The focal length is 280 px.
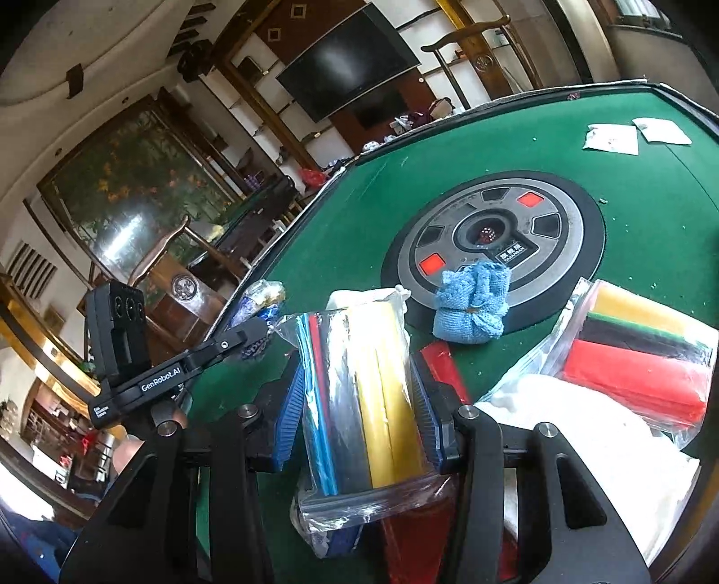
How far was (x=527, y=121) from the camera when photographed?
1.091 ft

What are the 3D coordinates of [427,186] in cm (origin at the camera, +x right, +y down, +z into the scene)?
(10.2, -15.4, 36.8)

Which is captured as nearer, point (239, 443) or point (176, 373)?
point (239, 443)

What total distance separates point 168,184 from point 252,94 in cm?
141.5

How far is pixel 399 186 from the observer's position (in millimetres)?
423

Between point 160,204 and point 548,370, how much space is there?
11.473 feet

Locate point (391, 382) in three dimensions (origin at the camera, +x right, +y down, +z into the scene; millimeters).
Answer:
(14, 35, 104)

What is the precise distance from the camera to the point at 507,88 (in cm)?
81.6

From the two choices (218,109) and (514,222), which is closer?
(514,222)

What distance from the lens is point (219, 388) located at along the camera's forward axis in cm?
33.2

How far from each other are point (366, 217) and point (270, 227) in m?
1.761

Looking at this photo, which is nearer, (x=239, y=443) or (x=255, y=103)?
(x=239, y=443)

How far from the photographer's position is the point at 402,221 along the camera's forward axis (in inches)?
13.38

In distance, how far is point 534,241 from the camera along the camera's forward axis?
19.0cm

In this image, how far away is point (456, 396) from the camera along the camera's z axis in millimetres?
85

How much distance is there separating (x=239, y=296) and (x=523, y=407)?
488 millimetres

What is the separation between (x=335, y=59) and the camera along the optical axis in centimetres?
171.8

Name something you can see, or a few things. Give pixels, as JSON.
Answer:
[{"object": "white towel", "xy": [583, 432]}]
